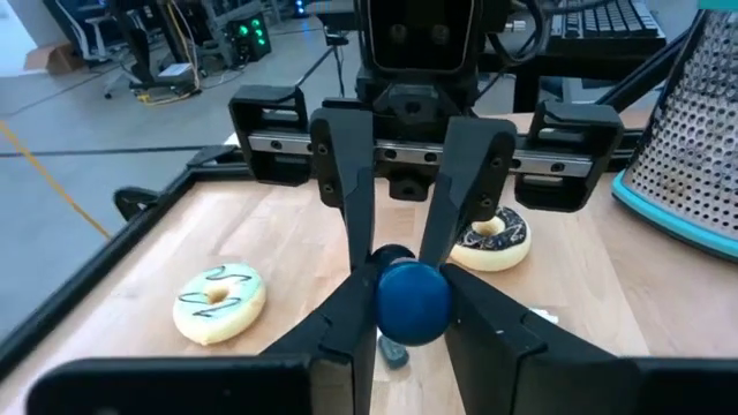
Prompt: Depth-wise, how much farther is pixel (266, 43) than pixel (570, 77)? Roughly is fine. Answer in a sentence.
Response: Pixel (266, 43) is farther from the camera than pixel (570, 77) by 371 centimetres.

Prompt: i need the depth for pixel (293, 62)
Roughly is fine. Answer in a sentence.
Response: Pixel (293, 62) appears at a camera distance of 390 centimetres.

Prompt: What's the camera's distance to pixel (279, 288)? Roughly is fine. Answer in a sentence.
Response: The photo places pixel (279, 288) at a depth of 37 centimetres.

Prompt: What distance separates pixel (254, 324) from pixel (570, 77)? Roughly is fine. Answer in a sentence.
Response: As the crow flies, pixel (254, 324) to pixel (570, 77) is 62 centimetres.

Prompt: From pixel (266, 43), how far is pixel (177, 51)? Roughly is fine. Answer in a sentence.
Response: In the real scene, pixel (266, 43) and pixel (177, 51) are separated by 99 centimetres, point to point.

